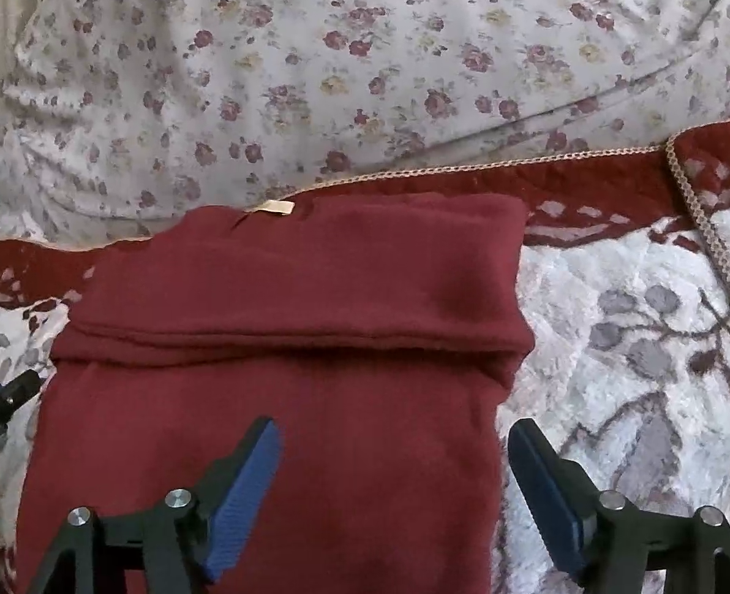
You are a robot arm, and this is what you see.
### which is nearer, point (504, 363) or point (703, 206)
point (504, 363)

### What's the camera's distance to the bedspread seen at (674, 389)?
approx. 0.135 m

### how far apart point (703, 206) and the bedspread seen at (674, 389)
approx. 0.197 m

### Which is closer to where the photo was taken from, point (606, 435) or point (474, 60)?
point (606, 435)

